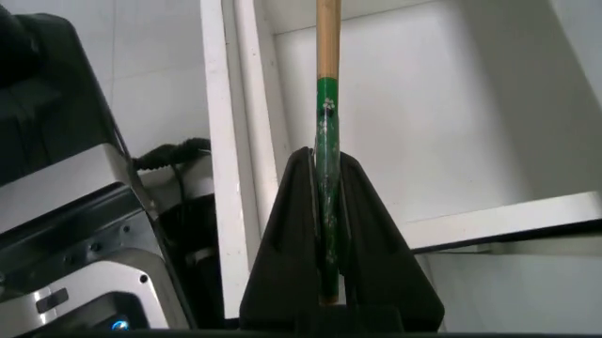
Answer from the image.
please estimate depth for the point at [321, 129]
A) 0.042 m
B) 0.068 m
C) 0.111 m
C
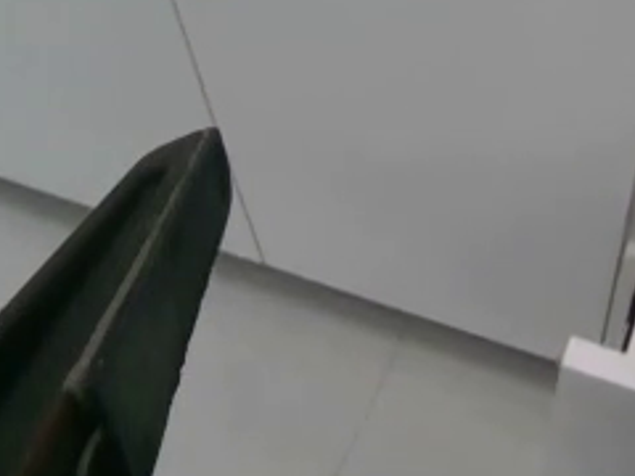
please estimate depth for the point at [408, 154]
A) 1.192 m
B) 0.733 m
B
